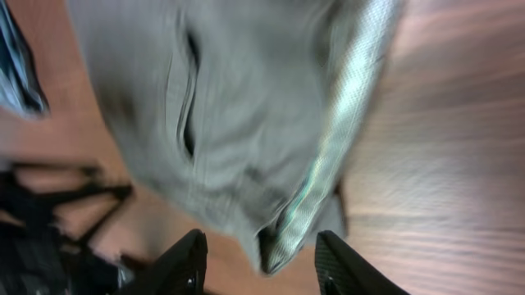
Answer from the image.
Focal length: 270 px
[INFO] the slit pocket at (188,106) left-right relation to gripper: Left
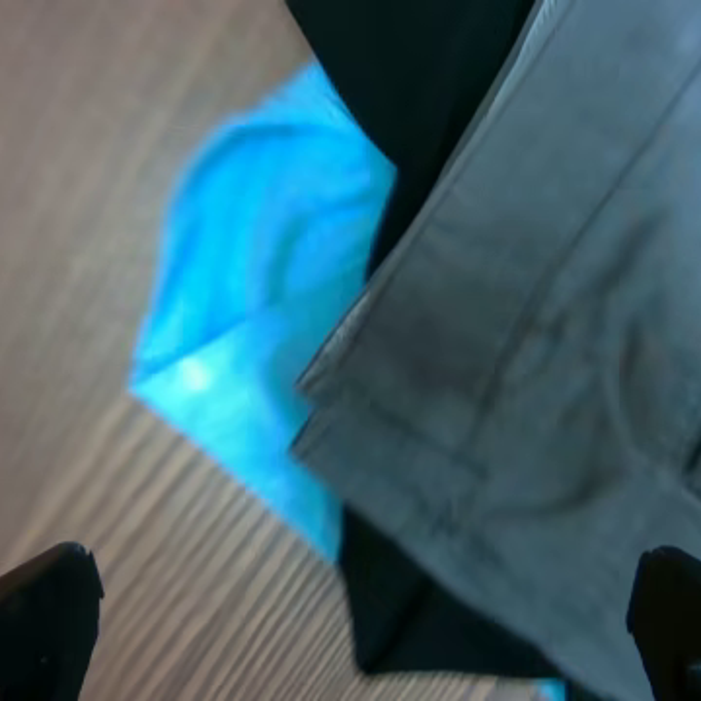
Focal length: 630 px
[INFO] the black garment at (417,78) left-right relation to gripper: Right
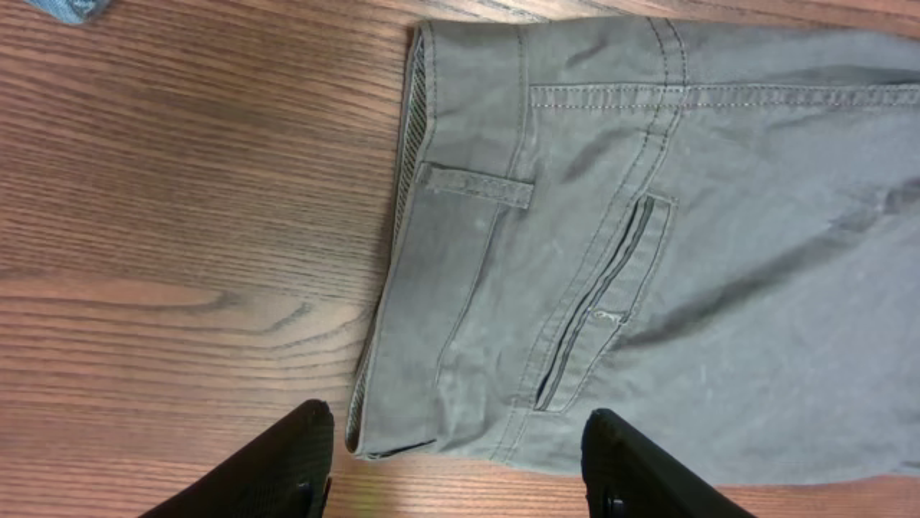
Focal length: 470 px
[INFO] the slit back pocket at (604,311) left-right relation to gripper: Right
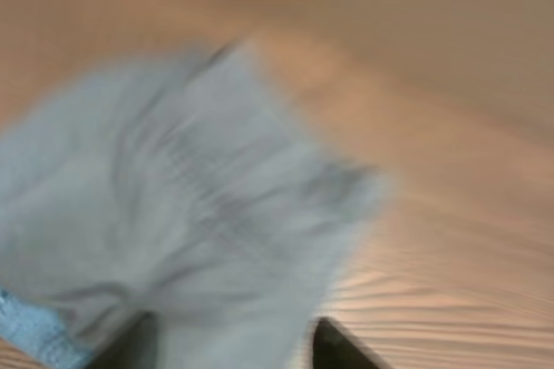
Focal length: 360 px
[INFO] the denim-blue garment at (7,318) left-right relation to gripper: Left
